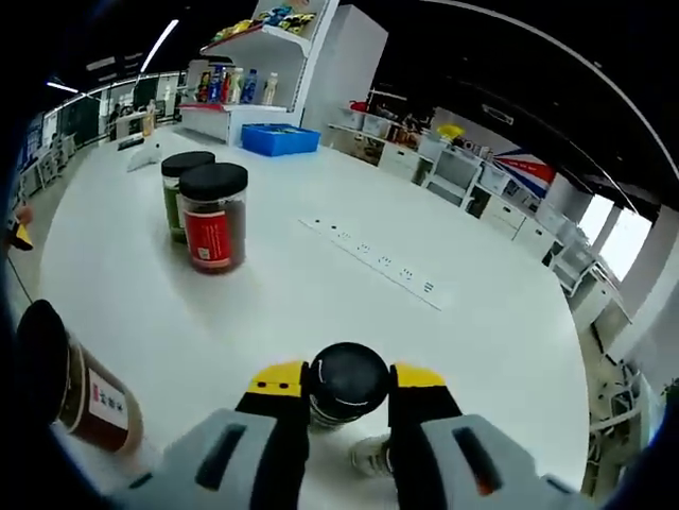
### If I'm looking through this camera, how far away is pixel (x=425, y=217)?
Approx. 59.6 cm.

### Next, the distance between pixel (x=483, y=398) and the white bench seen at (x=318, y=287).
Approx. 26.4 cm.

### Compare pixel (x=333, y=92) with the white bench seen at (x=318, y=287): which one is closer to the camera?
The white bench seen at (x=318, y=287).

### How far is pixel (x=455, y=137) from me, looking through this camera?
Approx. 178.8 cm.

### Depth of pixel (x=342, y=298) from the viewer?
Approx. 28.6 cm.

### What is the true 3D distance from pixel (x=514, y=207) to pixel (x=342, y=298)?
Approx. 209.5 cm.

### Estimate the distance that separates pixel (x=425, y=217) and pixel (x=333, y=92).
Approx. 261.2 cm.

